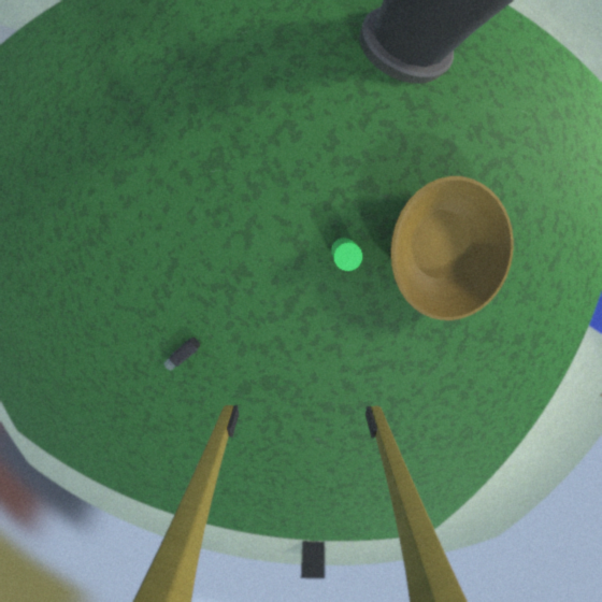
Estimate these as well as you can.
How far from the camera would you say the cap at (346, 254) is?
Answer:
about 212 mm
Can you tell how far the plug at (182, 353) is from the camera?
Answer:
about 272 mm
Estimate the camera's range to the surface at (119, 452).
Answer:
about 387 mm
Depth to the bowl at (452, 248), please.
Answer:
about 231 mm
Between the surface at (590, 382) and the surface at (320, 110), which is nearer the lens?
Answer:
the surface at (320, 110)
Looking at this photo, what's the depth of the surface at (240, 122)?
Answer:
about 201 mm
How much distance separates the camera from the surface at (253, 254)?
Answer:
about 245 mm
